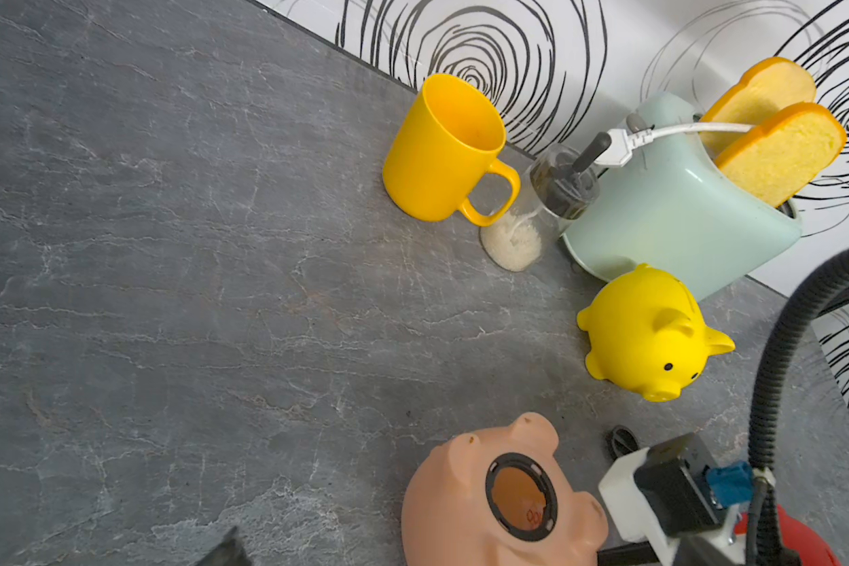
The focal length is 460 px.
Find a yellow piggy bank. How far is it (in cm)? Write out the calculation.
Pixel: (643, 324)
Edge pixels: (599, 379), (693, 297)
Span in the image = √((693 - 599)² + (379 - 297)²) = 125 px
Actual span ≈ 11.1 cm
Depth = focal length × actual span / span in the image = 460 × 11.1 / 125 = 40.8 cm
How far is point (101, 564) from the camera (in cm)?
22.0
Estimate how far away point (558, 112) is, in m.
0.596
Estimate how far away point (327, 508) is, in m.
0.282
